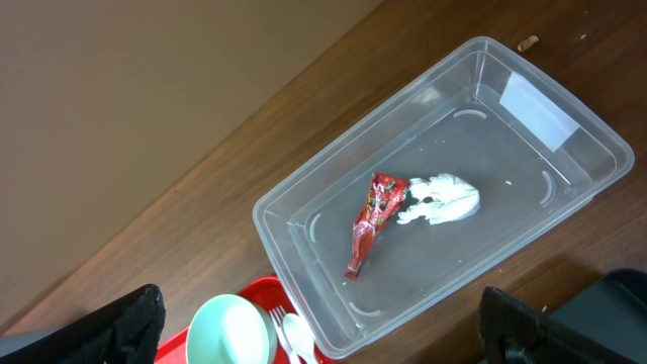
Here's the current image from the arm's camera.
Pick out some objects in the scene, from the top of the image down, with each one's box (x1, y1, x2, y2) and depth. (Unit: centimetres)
clear plastic container: [254, 37, 634, 358]; 40.6 cm
red candy wrapper: [346, 173, 410, 280]; 40.1 cm
crumpled white tissue: [397, 174, 480, 224]; 37.1 cm
red tray: [155, 276, 334, 364]; 44.2 cm
mint green cup: [186, 294, 277, 364]; 42.7 cm
white plastic fork: [269, 305, 301, 364]; 42.5 cm
white plastic spoon: [283, 313, 317, 364]; 40.1 cm

